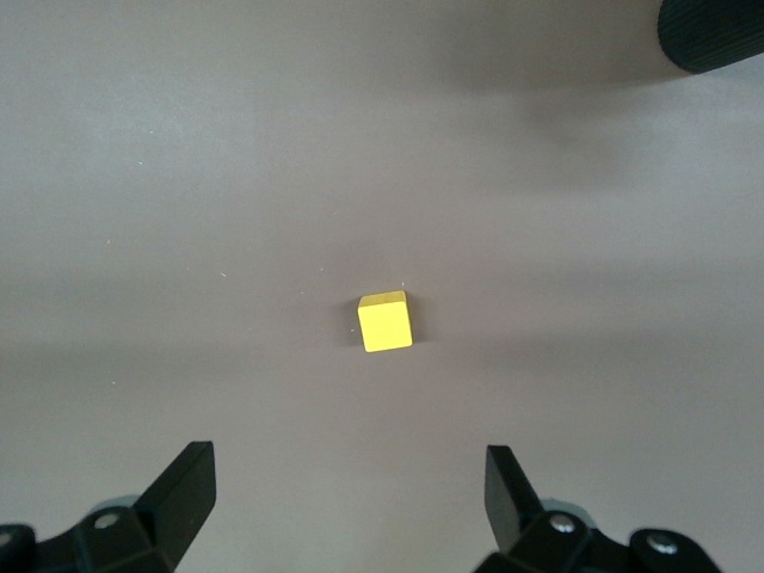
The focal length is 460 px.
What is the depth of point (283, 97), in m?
0.47
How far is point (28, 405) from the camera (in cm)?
55.8
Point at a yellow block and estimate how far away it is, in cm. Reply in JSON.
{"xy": [383, 313], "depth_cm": 46.8}
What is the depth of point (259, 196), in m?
0.49
